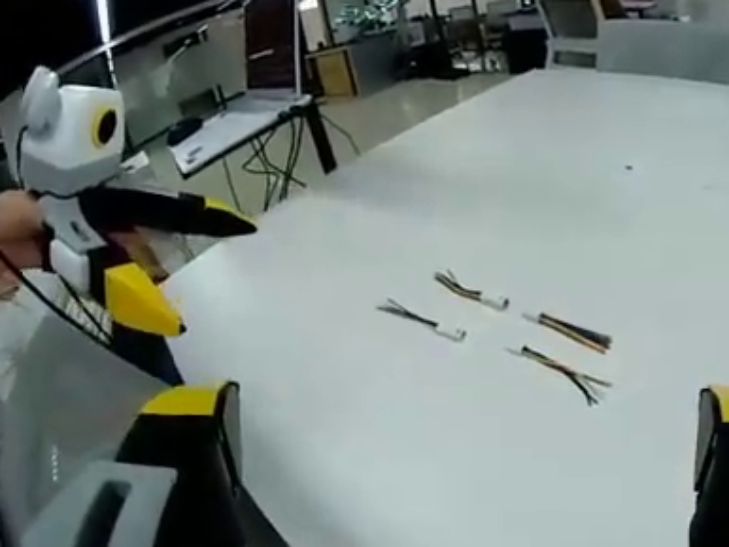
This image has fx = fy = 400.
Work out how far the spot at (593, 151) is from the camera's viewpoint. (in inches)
20.6 inches from the camera.

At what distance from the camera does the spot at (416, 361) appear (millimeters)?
I'd estimate 339 millimeters.

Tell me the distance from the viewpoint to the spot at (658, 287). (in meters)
Roughly 0.292 meters from the viewpoint.

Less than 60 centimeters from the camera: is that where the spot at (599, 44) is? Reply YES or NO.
NO

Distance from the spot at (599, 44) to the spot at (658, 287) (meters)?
Best guess: 0.962 meters.

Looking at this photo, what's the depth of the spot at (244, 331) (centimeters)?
Looks like 44.6 centimeters.

